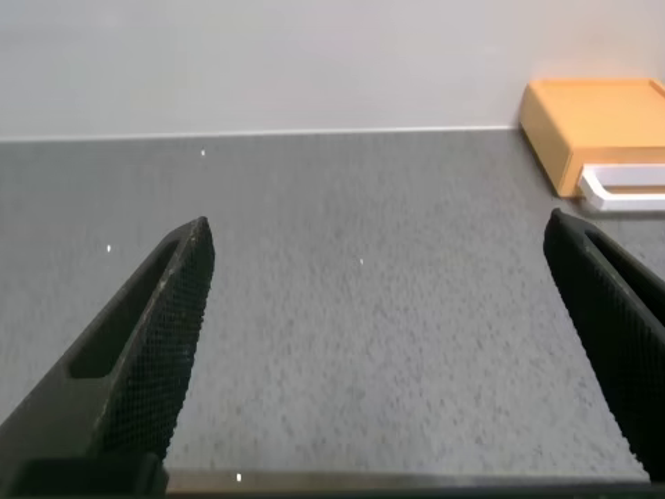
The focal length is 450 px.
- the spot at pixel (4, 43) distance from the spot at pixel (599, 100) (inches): 35.7
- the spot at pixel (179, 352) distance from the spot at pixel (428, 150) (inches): 26.0
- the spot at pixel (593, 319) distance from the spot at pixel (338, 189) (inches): 21.6
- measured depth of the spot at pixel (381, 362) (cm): 41.5
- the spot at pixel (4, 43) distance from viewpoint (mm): 704
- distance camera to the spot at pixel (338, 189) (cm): 63.4
